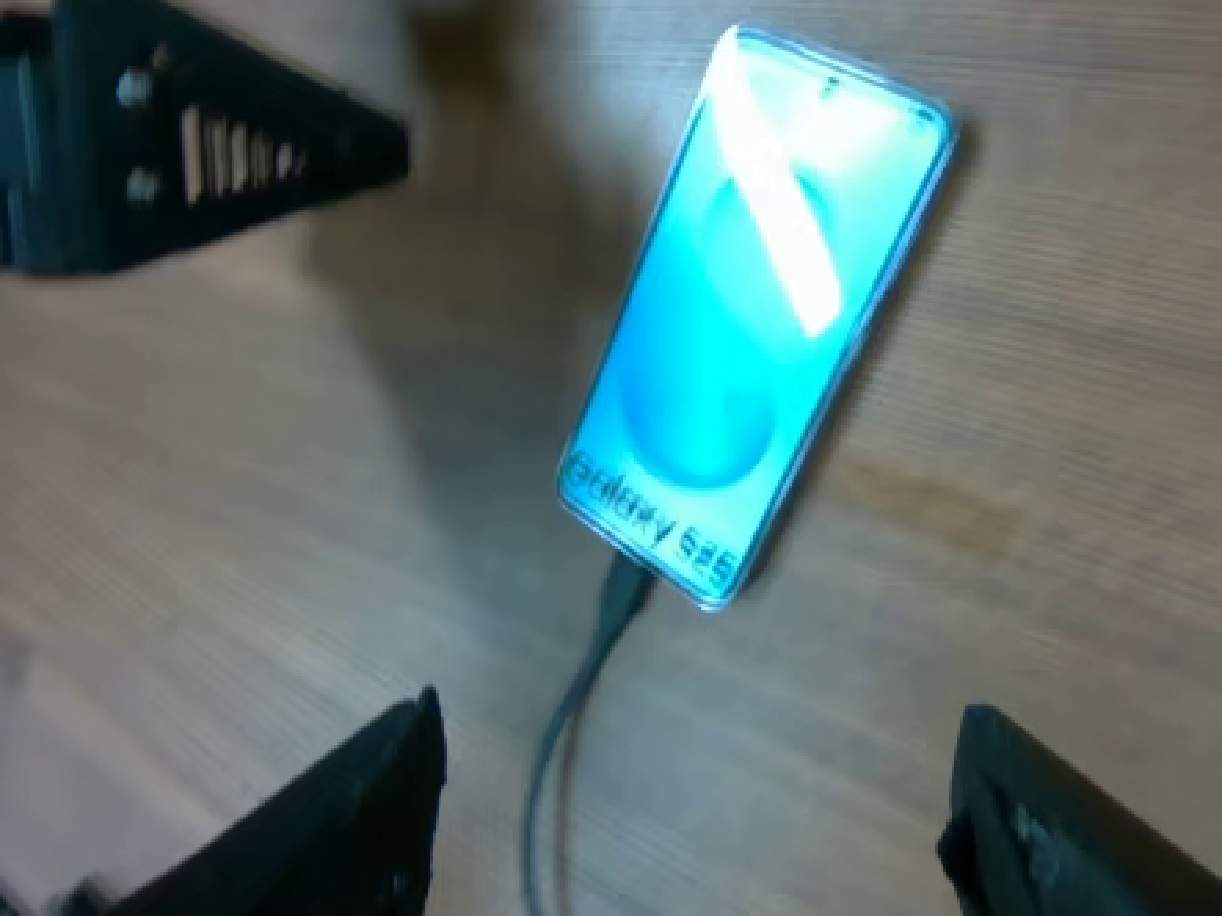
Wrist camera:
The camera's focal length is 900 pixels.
Q1. What's the depth of the phone located at (806, 169) in this frame in metres?
A1. 0.227 m.

Q2. What's the biggest dimension of the phone located at (806, 169) in metres?
A2. 0.149 m.

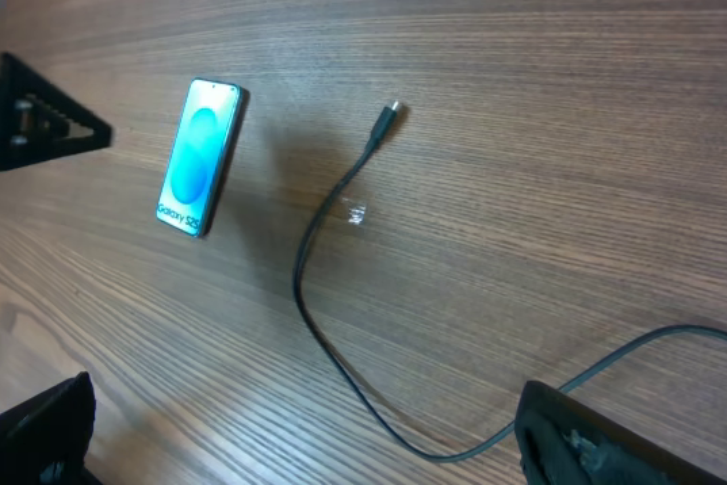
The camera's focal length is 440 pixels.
Q3. What's the depth of the phone located at (209, 123) in this frame in metres?
A3. 0.411 m.

